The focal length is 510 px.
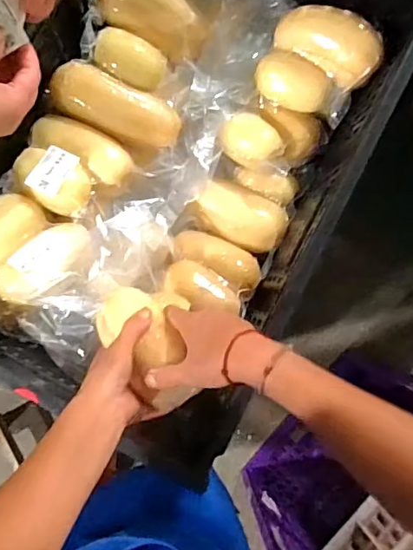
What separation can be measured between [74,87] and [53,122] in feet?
0.174

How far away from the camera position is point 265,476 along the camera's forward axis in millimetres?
1269

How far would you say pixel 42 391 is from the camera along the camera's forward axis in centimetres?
52.5

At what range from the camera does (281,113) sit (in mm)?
655

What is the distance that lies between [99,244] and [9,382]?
0.622ft

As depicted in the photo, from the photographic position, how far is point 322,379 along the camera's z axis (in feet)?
1.331

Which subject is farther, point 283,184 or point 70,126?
point 283,184

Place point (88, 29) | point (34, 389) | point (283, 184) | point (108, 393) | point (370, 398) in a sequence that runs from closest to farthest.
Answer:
point (370, 398)
point (108, 393)
point (34, 389)
point (88, 29)
point (283, 184)

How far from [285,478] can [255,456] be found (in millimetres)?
84

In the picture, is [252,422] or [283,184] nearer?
[283,184]

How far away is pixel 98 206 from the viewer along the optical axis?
0.611 meters

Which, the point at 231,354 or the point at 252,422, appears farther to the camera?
the point at 252,422

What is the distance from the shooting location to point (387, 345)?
131.9 cm

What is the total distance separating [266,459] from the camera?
1.276 m

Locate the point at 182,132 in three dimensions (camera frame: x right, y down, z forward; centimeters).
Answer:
(-3.1, -18.4, 64.2)

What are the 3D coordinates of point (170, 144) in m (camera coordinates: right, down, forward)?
(-0.046, -0.165, 0.628)

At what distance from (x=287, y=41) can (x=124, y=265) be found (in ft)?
1.129

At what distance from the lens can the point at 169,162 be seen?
25.63 inches

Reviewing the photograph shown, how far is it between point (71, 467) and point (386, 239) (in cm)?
125.3

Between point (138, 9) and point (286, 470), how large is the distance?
107.9 centimetres

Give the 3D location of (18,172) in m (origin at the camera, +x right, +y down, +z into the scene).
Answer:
(-0.228, -0.125, 0.593)

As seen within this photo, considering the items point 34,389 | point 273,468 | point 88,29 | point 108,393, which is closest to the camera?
point 108,393

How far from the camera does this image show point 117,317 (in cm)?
53.4
